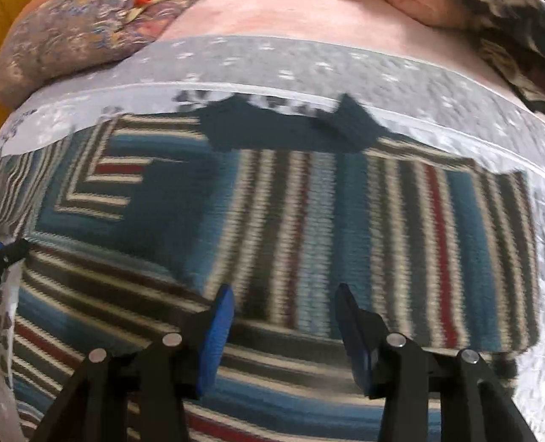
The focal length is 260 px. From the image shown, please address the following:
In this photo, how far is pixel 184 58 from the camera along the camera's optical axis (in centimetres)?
33.0

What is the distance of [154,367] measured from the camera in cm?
6.3

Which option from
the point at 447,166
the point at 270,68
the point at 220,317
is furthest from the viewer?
the point at 270,68

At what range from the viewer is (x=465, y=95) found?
0.263 m

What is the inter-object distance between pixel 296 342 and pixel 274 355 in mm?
18

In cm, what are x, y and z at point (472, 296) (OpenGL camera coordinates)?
(15.5, -5.8, -15.2)

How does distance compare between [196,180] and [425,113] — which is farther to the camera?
[425,113]

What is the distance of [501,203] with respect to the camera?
167 millimetres

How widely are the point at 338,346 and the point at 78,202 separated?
284 mm

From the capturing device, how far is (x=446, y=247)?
16.8 cm

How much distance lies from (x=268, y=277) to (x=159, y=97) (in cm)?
27.5

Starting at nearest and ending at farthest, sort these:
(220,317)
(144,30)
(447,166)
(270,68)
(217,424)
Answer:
(220,317) < (217,424) < (447,166) < (270,68) < (144,30)

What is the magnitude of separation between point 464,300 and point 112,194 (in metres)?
0.328

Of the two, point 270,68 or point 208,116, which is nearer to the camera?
point 208,116

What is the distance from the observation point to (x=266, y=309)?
168 millimetres

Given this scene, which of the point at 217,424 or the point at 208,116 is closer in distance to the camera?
the point at 217,424

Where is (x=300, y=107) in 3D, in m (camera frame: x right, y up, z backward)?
(0.030, 0.125, -0.266)

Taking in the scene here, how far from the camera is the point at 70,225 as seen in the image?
213 mm

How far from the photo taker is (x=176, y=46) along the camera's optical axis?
0.355 m

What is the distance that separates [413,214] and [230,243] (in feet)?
0.464

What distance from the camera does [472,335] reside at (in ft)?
0.462

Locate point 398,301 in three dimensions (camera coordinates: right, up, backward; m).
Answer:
(0.086, -0.056, -0.159)

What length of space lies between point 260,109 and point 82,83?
1.315 feet
